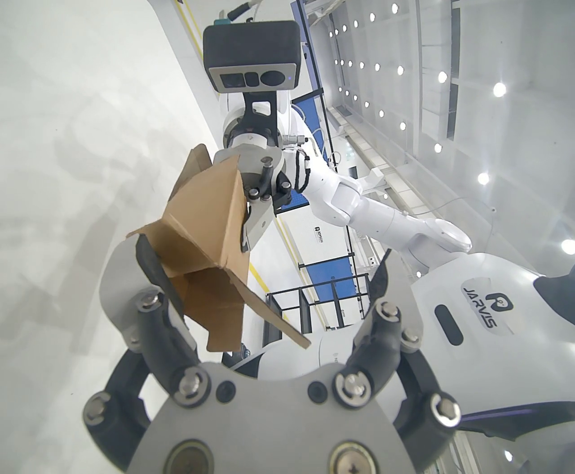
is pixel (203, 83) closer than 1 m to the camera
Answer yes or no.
no
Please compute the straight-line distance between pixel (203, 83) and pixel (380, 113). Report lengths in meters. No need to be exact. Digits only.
5.21
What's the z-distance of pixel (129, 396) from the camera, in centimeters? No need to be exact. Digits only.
7
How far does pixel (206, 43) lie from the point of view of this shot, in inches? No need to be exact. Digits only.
5
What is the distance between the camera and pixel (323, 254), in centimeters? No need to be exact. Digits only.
393
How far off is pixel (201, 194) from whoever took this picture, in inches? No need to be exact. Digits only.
5
